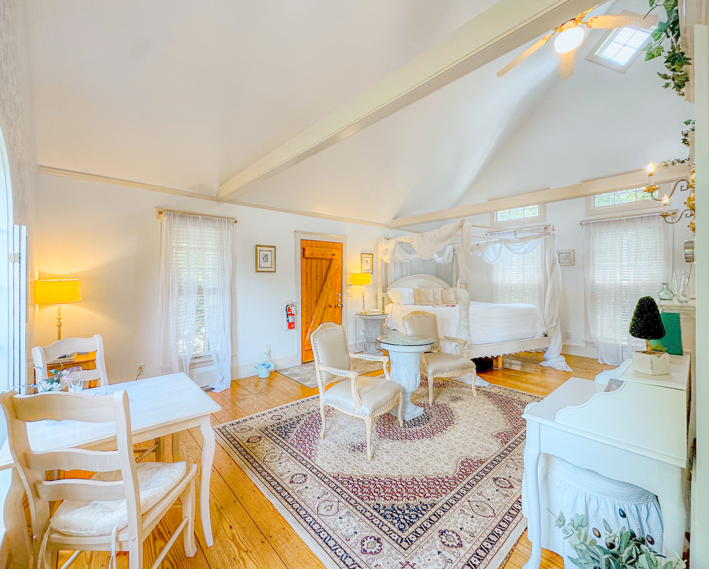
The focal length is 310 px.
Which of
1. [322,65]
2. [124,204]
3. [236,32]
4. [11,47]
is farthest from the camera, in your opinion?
[124,204]

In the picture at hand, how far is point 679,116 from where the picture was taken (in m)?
4.36

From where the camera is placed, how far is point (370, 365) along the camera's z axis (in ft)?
15.6

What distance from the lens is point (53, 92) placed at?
2424 millimetres

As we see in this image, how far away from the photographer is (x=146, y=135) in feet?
9.86

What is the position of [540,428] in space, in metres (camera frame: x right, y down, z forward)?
(0.77, 0.60, 1.27)

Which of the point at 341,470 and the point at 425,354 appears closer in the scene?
the point at 341,470

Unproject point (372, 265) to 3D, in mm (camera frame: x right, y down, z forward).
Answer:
(362, -386, 6098)

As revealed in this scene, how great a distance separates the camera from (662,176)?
316 cm

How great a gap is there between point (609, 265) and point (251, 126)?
5.64 m

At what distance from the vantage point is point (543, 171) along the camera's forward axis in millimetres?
5676

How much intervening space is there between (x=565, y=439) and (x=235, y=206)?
4.26 m

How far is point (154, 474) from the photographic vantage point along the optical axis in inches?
56.4

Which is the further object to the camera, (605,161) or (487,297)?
(487,297)

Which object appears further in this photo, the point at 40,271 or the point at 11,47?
the point at 40,271

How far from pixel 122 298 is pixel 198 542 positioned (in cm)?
274

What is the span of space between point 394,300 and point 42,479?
5.12 meters

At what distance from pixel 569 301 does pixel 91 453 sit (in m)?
6.46

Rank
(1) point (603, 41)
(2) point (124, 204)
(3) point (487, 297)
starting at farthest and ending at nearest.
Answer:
(3) point (487, 297) → (1) point (603, 41) → (2) point (124, 204)

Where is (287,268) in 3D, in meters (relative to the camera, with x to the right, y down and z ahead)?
(-1.05, -0.24, 4.75)

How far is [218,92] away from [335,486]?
3368 millimetres

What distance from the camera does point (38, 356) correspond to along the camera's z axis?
5.85 ft

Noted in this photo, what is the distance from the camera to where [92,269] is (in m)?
3.18
